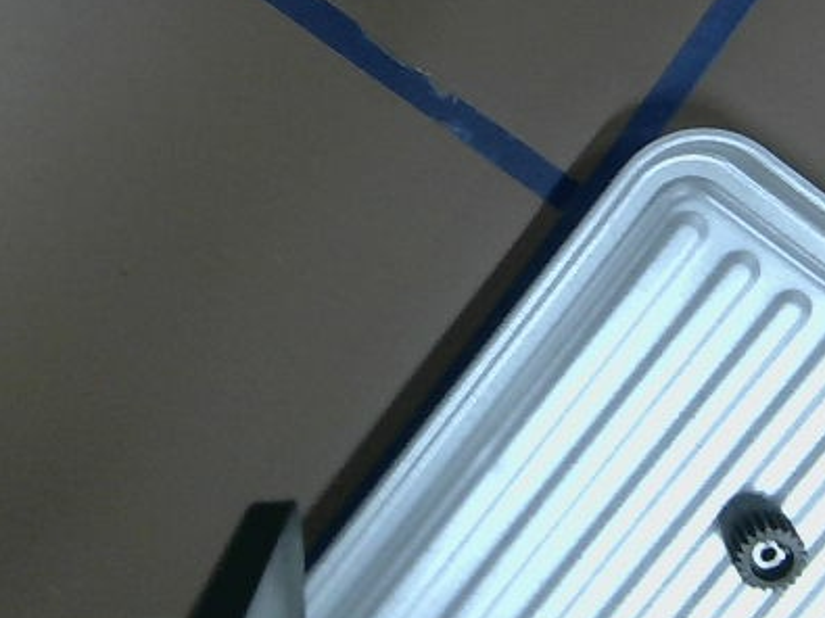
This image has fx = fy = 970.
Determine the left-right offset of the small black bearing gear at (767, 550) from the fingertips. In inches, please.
2.8in right
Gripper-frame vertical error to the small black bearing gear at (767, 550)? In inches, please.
2.8in down
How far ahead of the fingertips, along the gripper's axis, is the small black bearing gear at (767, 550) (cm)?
13.1cm
